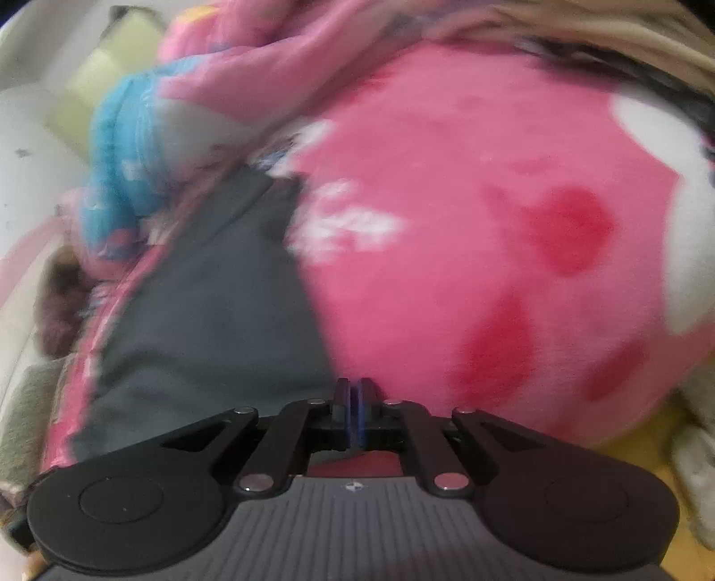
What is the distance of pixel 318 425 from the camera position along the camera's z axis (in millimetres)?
88

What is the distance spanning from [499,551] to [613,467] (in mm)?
36

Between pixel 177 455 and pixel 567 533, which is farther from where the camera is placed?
pixel 177 455

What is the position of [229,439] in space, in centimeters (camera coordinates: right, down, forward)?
(-3.0, 3.1, 6.9)

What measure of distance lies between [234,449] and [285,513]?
26mm

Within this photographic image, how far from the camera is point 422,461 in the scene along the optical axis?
0.06 metres

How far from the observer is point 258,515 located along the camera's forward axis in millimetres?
47

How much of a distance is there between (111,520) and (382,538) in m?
0.05

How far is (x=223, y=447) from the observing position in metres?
0.07

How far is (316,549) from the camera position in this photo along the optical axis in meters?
0.04

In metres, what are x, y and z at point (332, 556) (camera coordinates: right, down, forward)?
(-0.004, 0.037, 0.039)

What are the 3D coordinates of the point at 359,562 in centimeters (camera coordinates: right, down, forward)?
(0.0, 3.8, 3.9)

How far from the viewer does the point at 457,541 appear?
0.04 metres

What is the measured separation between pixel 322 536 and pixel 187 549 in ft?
0.07

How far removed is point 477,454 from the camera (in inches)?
2.69

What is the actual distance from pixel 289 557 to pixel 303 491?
0.054ft

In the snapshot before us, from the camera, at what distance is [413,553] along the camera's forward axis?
4.0 centimetres

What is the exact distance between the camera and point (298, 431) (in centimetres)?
7.6
